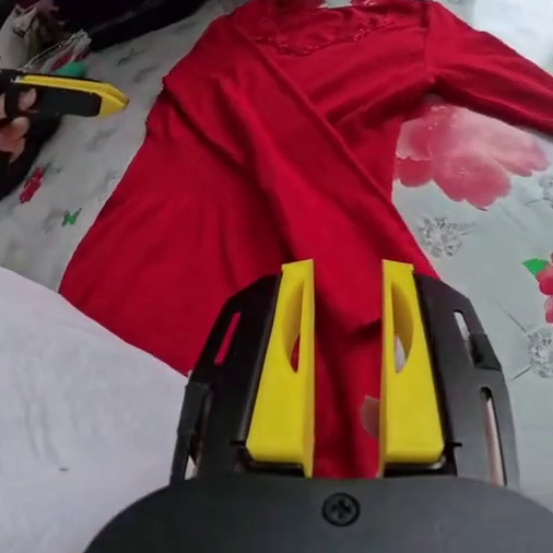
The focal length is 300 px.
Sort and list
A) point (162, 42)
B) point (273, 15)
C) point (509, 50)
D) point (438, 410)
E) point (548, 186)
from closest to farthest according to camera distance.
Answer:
point (438, 410), point (548, 186), point (509, 50), point (273, 15), point (162, 42)

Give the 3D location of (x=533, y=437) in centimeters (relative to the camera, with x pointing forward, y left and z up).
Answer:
(14.1, -16.7, -11.2)

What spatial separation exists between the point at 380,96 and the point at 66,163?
0.478 metres

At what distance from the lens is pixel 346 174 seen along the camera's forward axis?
0.798 feet

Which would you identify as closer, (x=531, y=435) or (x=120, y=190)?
(x=531, y=435)

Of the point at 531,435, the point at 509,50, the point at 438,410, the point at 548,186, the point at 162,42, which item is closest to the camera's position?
the point at 438,410

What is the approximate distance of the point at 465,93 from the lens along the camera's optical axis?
0.737 feet

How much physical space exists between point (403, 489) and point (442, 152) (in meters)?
0.262

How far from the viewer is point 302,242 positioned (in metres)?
0.232

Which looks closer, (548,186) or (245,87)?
(548,186)

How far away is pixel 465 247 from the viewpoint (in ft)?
0.650

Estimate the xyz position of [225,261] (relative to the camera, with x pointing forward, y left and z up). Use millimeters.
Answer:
(251, 42, 12)

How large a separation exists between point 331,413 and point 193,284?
0.485 ft

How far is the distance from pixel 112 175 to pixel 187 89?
0.146 m

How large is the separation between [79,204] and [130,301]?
20.1cm

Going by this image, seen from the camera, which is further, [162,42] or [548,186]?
[162,42]

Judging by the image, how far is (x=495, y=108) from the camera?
0.707ft

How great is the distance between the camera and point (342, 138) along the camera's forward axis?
0.821 ft

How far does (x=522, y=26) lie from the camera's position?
0.781ft

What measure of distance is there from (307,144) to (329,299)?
14.8cm

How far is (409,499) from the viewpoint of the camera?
0.042 meters

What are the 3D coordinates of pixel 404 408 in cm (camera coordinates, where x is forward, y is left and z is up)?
(6.3, -2.9, -3.1)

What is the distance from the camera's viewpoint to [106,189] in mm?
355
